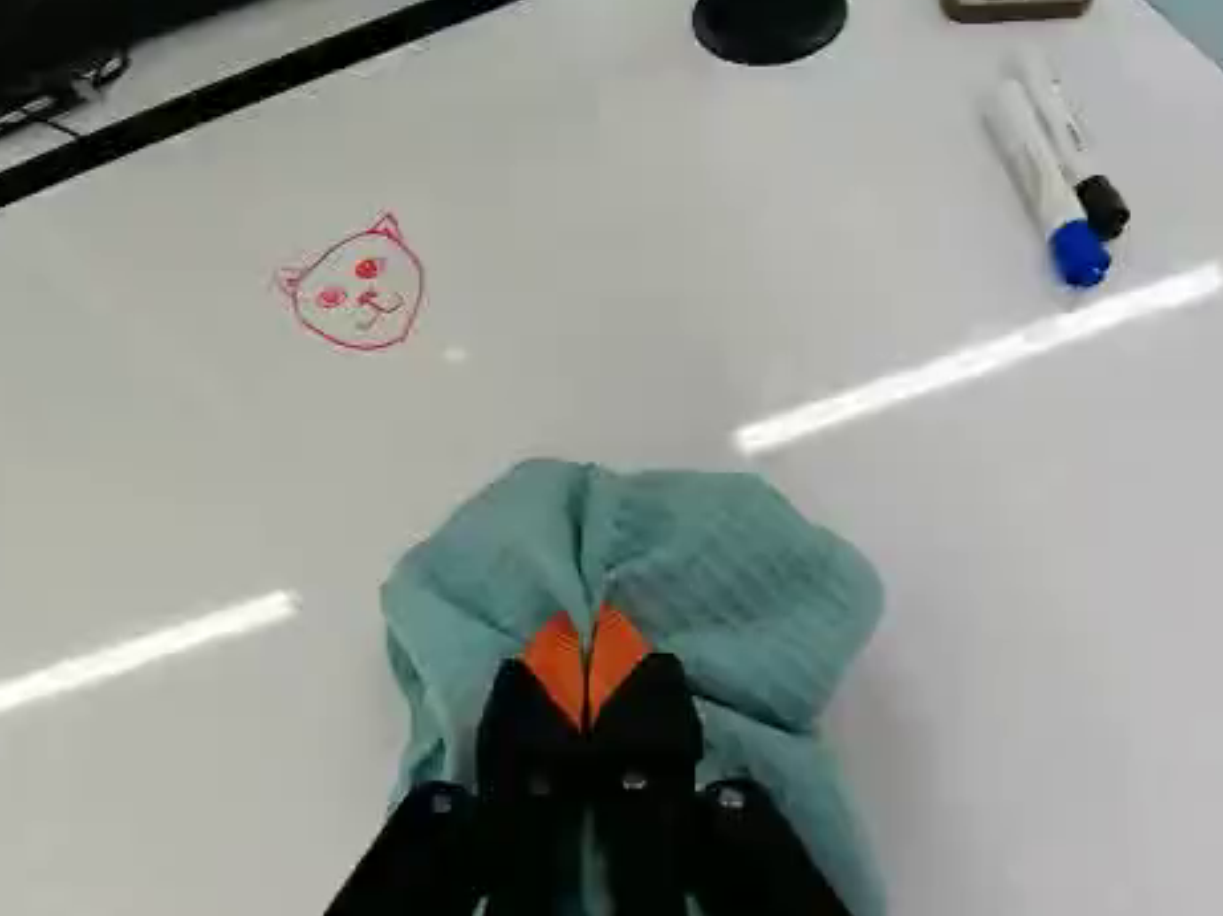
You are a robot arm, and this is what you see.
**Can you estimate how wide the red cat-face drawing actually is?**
7.0cm

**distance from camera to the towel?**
19.0cm

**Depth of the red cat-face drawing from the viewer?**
35.0cm

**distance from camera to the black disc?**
37.4cm

